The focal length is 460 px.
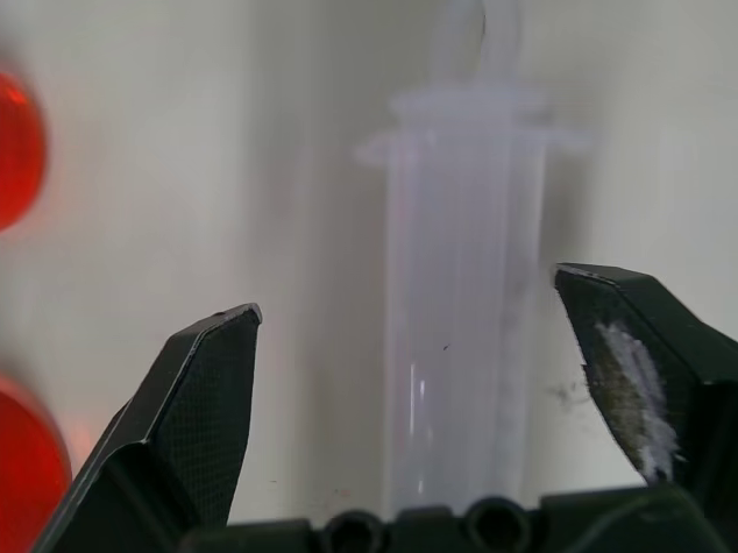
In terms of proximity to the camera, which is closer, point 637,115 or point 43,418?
point 637,115

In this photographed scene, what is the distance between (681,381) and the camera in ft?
0.20

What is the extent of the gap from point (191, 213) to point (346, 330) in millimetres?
60

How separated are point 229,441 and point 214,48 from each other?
11.2 cm

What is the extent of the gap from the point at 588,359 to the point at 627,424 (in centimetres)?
1.4

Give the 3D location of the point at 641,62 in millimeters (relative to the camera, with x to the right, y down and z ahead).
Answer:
(62, -49, 104)

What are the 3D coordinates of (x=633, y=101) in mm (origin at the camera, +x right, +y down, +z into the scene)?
(60, -40, 104)

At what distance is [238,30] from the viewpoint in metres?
0.13

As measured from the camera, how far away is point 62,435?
0.17 meters

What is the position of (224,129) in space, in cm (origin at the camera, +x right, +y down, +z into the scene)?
(-4.3, -4.3, 13.5)

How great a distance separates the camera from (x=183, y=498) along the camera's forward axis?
6.4 centimetres

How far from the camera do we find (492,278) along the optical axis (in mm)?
110

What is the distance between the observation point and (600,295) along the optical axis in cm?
8.0

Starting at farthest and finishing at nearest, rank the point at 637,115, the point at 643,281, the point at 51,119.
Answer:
1. the point at 51,119
2. the point at 637,115
3. the point at 643,281

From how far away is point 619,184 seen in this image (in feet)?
0.34

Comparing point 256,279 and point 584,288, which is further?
point 256,279

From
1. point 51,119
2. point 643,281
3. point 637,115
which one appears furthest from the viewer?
point 51,119

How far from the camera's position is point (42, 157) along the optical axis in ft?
0.50

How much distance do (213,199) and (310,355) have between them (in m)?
0.06

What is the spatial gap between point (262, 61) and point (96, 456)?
11.1 centimetres

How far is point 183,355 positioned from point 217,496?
2.3cm

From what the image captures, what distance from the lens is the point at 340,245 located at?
128 mm

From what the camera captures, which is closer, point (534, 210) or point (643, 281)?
point (643, 281)
